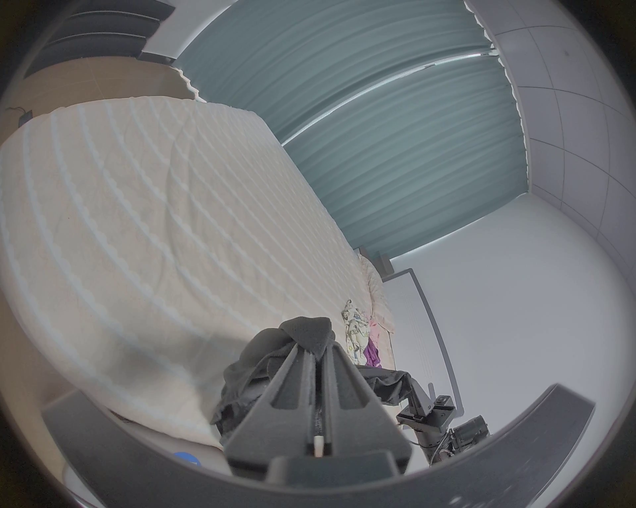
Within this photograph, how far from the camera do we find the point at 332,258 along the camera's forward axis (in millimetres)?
1024

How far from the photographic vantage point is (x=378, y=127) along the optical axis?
1.237 metres

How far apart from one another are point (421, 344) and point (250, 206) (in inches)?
60.24

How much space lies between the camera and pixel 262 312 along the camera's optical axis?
1.324 ft

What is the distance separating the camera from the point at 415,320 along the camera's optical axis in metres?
1.341

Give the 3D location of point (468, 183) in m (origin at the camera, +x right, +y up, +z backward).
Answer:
(1.631, 0.769, -1.400)

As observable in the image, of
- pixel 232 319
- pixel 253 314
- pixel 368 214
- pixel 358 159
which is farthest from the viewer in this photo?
pixel 368 214

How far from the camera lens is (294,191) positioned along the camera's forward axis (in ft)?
3.142

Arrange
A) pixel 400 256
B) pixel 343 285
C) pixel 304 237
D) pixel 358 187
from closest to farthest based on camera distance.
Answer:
1. pixel 304 237
2. pixel 343 285
3. pixel 358 187
4. pixel 400 256

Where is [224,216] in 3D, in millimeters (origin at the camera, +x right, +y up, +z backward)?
(-250, 101, -423)

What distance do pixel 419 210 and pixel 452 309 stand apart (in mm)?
1058

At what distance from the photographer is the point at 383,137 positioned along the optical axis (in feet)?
4.201

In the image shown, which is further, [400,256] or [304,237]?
[400,256]

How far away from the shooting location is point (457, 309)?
1.182m

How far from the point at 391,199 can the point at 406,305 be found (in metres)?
1.065

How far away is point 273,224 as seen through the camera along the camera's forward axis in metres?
0.623

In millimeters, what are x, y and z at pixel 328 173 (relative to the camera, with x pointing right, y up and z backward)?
(107, 765, -1537)

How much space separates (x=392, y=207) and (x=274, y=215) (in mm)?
1448

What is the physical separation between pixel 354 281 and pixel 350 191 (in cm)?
92.4

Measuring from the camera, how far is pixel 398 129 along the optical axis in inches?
48.02

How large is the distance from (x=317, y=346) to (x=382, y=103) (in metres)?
1.758

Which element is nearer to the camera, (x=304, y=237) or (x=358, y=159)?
(x=304, y=237)

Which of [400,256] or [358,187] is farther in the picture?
[400,256]
